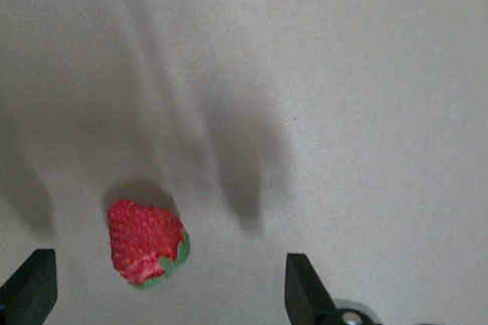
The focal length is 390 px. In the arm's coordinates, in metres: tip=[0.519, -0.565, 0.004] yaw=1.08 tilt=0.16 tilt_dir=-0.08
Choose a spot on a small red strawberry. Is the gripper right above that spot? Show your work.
Small red strawberry: at (149, 238)
Spot straight below the gripper: (171, 260)
Gap right in the picture ≈ -0.008 m
Gap up in the picture ≈ 0.024 m
Picture right, in the arm's axes = (cos(yaw), sin(yaw)) = (cos(1.08), sin(1.08)) = (0.471, 0.882)
Picture up, in the arm's axes = (-sin(yaw), cos(yaw)) = (-0.882, 0.471)
Move = gap right * picture right + gap up * picture up = -0.008 * (0.471, 0.882) + 0.024 * (-0.882, 0.471) = (-0.025, 0.004) m
Target = tip + move = (0.519, -0.565) + (-0.025, 0.004) = (0.494, -0.561) m
Distance to move = sqrt((-0.025)^2 + 0.004^2) = 0.025 m
Lined up (within 0.02 m)? 0.025 >= 0.02, so no
